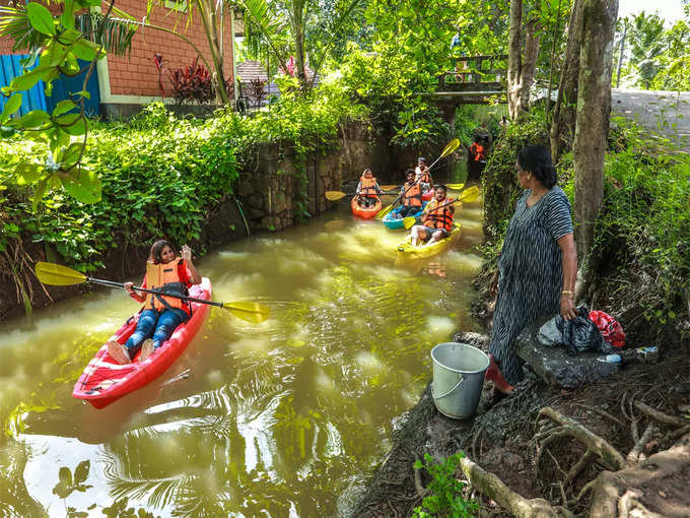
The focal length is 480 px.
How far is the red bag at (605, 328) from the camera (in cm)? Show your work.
Edges: (594, 310), (621, 348)
True size ≈ 31.8 cm
Size in pixels = sqrt((621 - 594)^2 + (348 - 310)^2) = 47 px
Depth = focal length * true size / size in pixels = 480 * 31.8 / 47 = 324.8 cm
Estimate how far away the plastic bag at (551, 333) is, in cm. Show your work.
Edges: (553, 317), (553, 347)
True size ≈ 19.1 cm
Size in pixels = 347 - 317 = 30 px
Depth = focal length * true size / size in pixels = 480 * 19.1 / 30 = 305.6 cm
